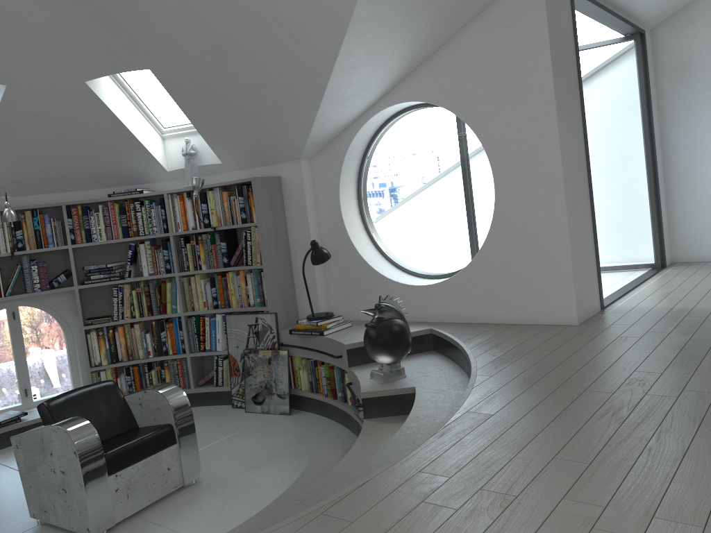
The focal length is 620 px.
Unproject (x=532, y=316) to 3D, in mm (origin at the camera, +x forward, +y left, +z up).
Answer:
(4428, -1271, -495)

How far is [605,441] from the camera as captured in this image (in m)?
2.31

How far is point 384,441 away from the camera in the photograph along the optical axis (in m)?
3.48

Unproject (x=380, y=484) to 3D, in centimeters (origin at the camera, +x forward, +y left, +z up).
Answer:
(217, -9, -84)

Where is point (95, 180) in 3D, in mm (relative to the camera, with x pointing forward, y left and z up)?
(5868, 2479, 641)

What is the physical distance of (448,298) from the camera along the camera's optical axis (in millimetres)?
4839

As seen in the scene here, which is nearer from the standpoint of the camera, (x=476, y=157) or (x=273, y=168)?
(x=273, y=168)

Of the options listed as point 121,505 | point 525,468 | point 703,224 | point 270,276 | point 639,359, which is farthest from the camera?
point 703,224

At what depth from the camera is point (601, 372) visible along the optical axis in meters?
3.14

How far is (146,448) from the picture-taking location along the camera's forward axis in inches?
149

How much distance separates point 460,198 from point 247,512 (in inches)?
864

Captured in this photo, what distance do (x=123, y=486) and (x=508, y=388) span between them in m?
2.30

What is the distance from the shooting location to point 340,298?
553 centimetres

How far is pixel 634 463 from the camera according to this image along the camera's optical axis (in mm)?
2104

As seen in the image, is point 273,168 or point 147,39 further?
point 273,168

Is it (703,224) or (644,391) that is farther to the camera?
(703,224)

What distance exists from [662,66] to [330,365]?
466 cm

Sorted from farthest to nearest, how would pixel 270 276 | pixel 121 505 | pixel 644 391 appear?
pixel 270 276, pixel 121 505, pixel 644 391

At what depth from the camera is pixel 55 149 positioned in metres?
5.38

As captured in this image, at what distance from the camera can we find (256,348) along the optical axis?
5.48 metres

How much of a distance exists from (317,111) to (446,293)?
173cm

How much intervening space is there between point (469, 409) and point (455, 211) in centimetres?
2233

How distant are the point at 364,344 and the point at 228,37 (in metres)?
2.25
